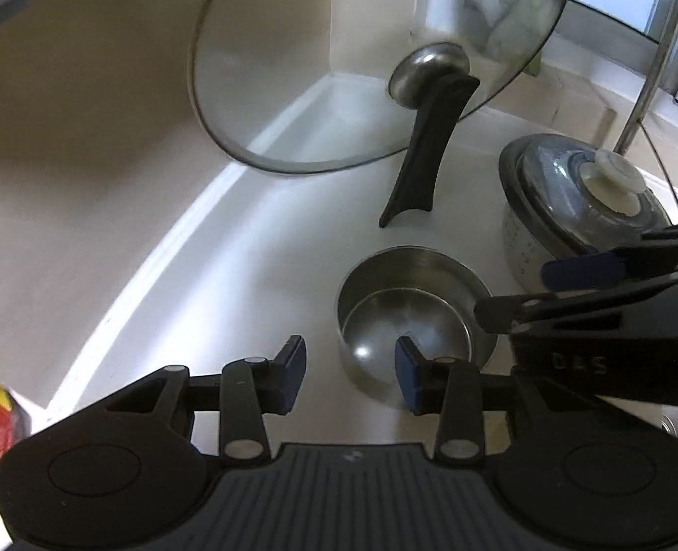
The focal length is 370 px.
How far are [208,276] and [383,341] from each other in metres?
0.154

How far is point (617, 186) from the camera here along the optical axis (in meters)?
0.219

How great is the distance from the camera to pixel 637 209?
8.89 inches

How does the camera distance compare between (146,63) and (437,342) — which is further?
(437,342)

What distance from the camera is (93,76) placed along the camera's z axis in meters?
0.139

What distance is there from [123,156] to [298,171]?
192 millimetres

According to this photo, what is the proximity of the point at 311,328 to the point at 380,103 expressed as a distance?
303 mm

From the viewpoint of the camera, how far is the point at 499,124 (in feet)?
1.299

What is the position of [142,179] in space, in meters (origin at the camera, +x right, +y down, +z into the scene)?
(-0.130, -0.061, 0.210)

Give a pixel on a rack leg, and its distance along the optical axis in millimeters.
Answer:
(646, 90), 239 millimeters

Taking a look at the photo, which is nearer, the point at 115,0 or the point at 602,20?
the point at 115,0

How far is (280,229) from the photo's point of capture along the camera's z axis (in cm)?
34.0

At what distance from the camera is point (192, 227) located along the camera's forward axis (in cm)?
26.6

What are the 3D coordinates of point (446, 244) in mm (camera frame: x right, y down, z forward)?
(102, -29, 335)

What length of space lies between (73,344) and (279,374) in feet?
0.574

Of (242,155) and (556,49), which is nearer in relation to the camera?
(242,155)

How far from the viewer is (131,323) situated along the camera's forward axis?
222mm

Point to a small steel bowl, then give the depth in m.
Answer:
(405, 317), 0.286 m

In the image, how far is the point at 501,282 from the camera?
0.310m
